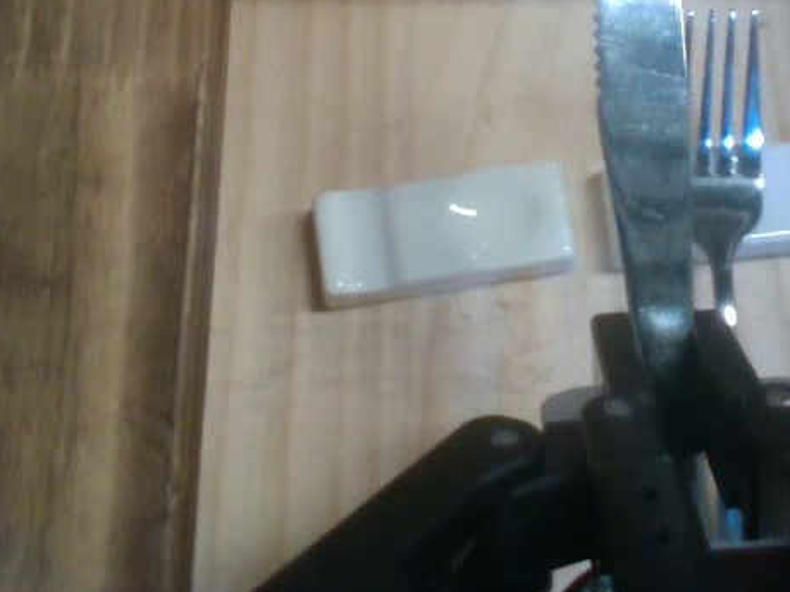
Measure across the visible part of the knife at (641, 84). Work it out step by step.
Real size ≈ 1.4 cm
Opposite edges: (597, 86), (688, 82)
Size in the image = √((688 - 597)² + (86 - 82)²) = 91 px
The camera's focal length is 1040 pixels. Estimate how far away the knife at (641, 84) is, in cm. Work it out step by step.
Depth = focal length × real size / size in the image = 1040 × 1.4 / 91 = 16.0 cm
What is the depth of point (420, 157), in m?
0.323
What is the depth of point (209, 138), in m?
0.213
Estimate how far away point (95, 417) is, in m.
0.192
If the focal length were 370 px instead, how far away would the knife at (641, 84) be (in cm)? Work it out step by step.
Depth = focal length × real size / size in the image = 370 × 1.4 / 91 = 5.7 cm
